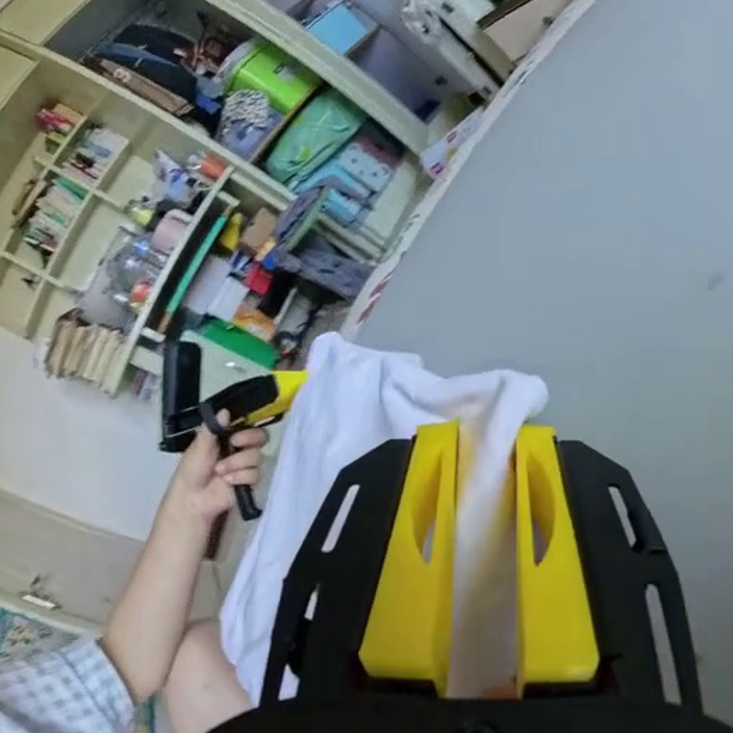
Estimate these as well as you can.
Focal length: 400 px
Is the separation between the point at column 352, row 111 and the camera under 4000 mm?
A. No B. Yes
B
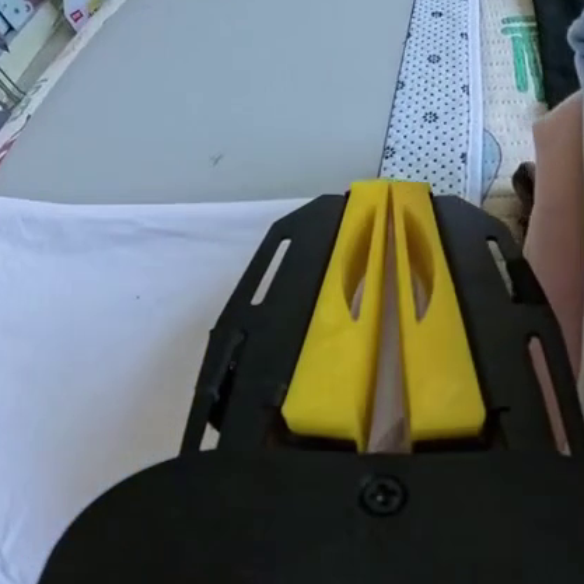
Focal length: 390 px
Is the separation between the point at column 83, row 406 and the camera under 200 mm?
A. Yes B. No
B
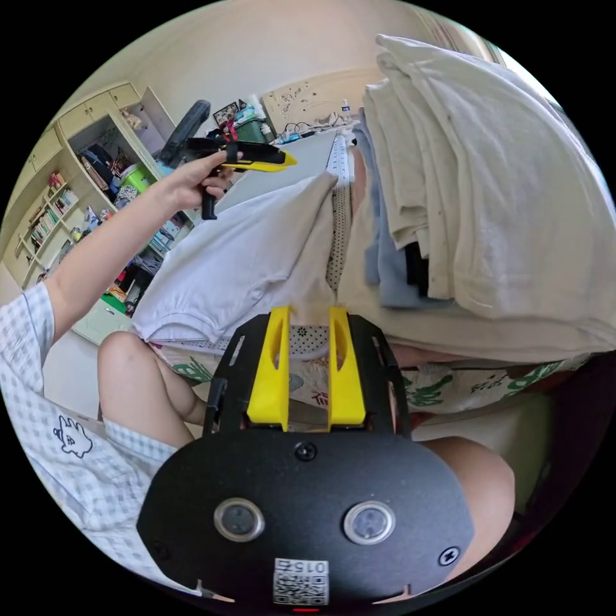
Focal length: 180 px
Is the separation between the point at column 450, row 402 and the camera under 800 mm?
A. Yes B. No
A
